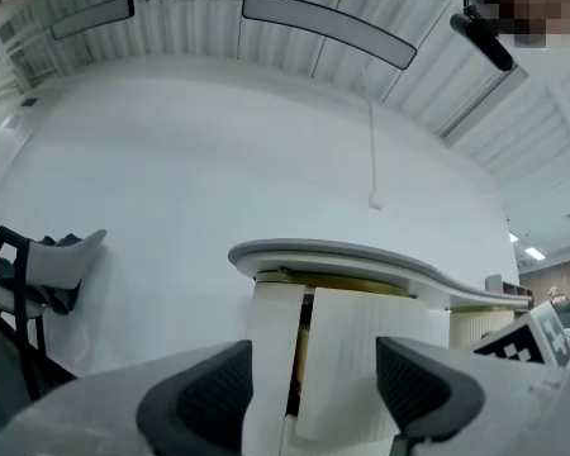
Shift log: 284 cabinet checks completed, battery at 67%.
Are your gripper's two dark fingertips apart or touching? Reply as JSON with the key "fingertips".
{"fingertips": "apart"}
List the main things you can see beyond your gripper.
Curved-top white cabinet, chair, ceiling lights, black-and-white marker, hanging cord
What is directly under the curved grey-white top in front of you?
A white cabinet with ribbed panels
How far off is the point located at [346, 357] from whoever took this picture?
~14.5cm
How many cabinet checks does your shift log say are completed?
284 cabinet checks
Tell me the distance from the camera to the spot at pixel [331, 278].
~27.9cm
